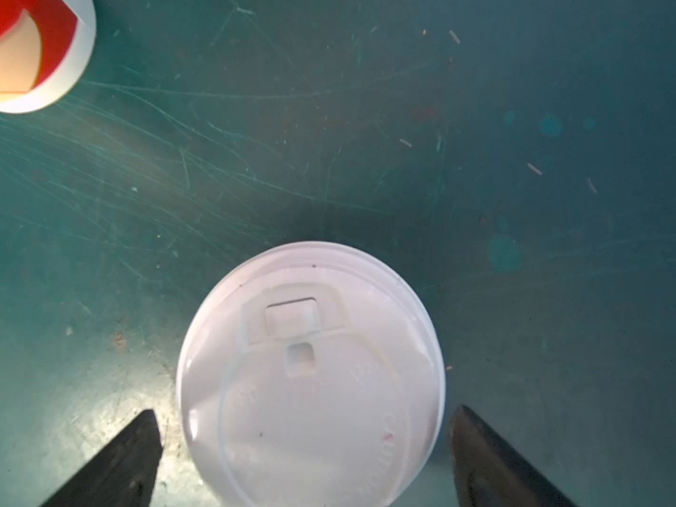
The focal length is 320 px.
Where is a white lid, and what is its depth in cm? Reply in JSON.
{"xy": [311, 375], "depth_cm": 10.1}
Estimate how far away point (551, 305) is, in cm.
11.7
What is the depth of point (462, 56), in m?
0.119
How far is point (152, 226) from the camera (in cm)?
12.0
